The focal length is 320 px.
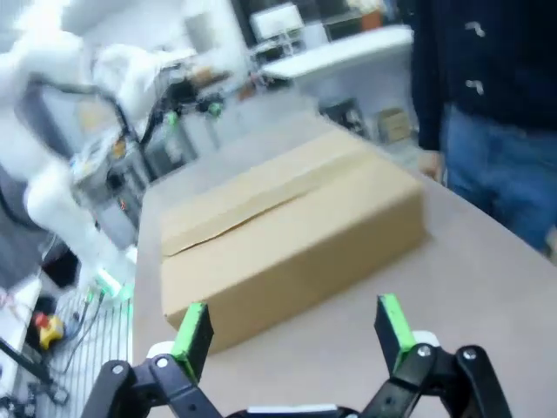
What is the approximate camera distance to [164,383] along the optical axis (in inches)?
3.49

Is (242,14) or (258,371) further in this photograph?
(242,14)

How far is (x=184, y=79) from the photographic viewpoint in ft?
2.173

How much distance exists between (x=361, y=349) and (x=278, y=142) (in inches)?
26.04

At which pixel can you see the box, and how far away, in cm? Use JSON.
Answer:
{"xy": [287, 236], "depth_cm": 37.1}

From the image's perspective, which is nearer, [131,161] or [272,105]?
[131,161]

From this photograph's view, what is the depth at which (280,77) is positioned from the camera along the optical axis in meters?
1.689

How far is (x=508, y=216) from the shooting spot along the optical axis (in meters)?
0.495

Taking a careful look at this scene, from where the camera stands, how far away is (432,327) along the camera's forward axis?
0.313m

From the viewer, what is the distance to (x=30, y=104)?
355.7cm

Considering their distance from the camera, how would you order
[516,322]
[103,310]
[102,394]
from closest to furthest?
[102,394] < [516,322] < [103,310]

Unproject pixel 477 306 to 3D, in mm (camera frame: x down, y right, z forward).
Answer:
(106, 232, 306)

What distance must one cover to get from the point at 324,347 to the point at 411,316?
0.110 meters

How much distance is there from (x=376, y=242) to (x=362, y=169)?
11.0 centimetres

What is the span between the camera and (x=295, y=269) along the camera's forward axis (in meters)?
0.359

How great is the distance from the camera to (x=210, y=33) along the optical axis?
5241mm

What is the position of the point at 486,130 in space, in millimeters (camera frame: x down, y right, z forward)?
(-155, 374, 467)

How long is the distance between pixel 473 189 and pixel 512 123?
180 millimetres
